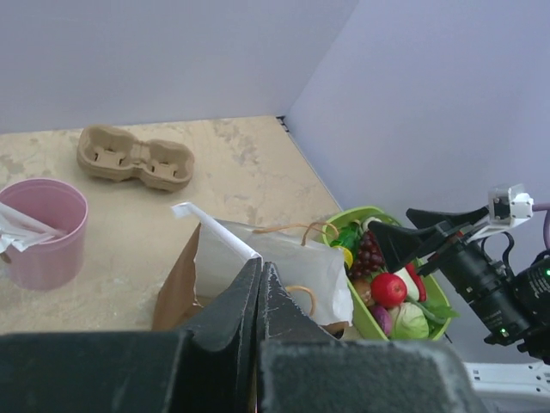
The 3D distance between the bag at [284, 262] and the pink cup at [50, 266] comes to 332mm.
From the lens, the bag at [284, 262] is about 520mm away.
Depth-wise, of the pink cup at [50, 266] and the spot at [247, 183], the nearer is the pink cup at [50, 266].
